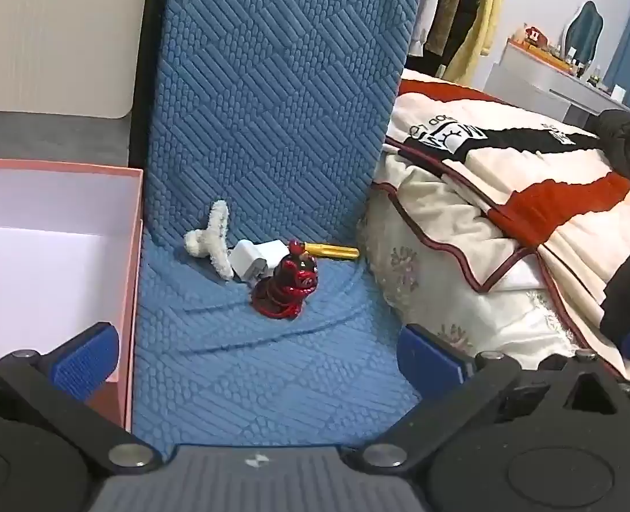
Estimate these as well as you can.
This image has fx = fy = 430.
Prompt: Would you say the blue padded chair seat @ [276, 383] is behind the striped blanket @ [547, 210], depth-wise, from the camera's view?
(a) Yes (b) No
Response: (b)

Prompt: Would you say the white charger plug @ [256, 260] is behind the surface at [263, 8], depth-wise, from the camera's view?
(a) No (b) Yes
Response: (b)

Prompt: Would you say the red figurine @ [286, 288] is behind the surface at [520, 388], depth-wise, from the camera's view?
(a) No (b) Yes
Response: (b)

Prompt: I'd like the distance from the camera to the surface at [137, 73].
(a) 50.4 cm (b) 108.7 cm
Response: (a)

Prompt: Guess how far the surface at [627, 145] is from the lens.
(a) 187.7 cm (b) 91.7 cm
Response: (b)

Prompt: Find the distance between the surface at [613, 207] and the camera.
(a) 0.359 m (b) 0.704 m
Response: (b)

